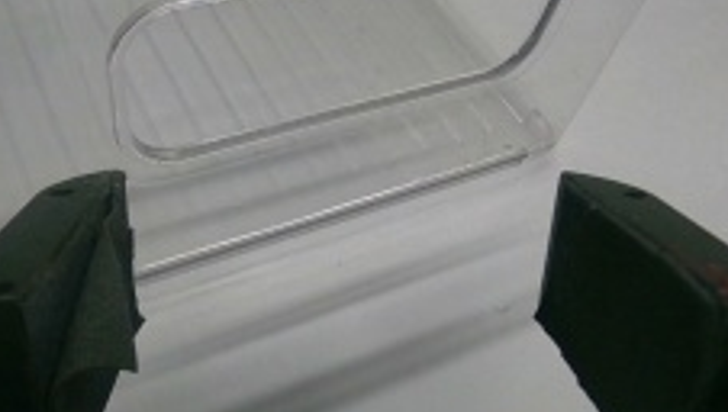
In three-dimensional space, how far apart are point column 655, row 107 and point column 397, row 374?
12.6 centimetres
Determine whether point column 95, row 4 is positioned farther from the camera than point column 397, row 374.
No
What depth would a depth sensor at the camera report for point column 539, row 387?
15.4 centimetres
